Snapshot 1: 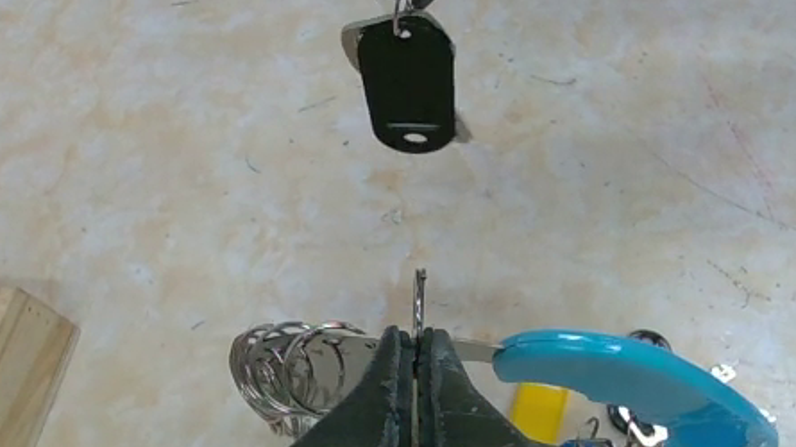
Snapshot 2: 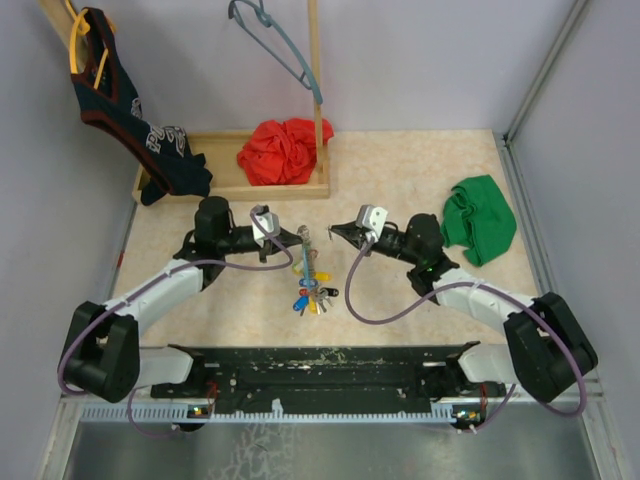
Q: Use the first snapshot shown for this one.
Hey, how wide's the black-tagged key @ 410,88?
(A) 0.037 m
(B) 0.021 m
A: B
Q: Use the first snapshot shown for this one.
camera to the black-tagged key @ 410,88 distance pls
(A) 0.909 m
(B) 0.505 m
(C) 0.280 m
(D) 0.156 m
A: D
